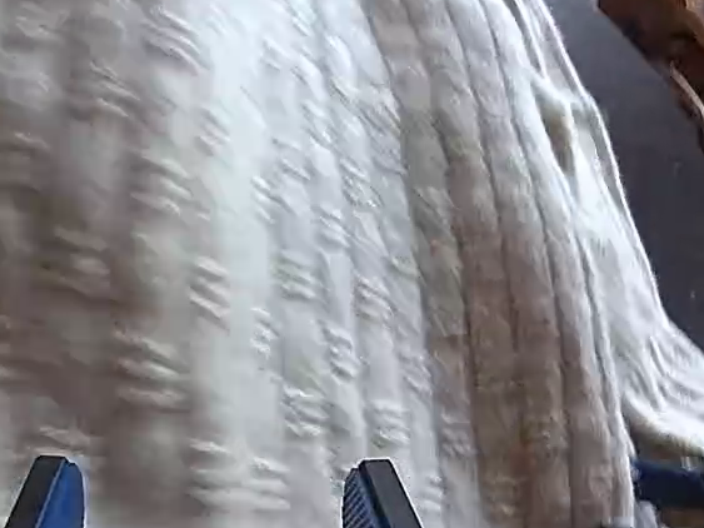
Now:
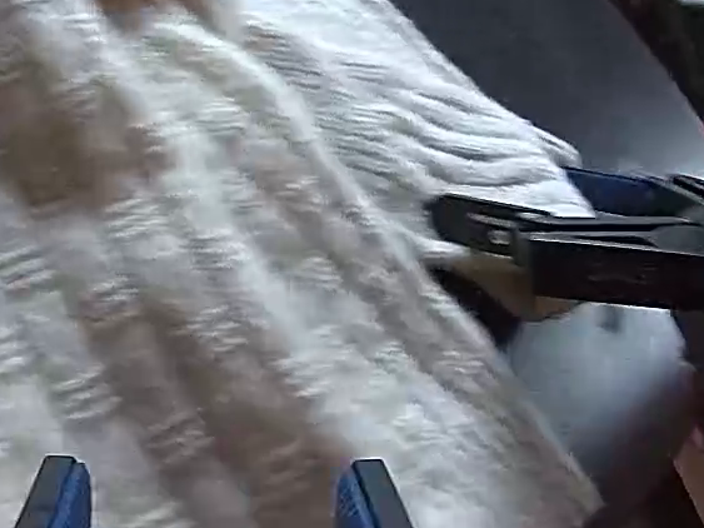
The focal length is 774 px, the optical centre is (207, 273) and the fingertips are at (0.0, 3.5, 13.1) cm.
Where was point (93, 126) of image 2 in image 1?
[537, 242]
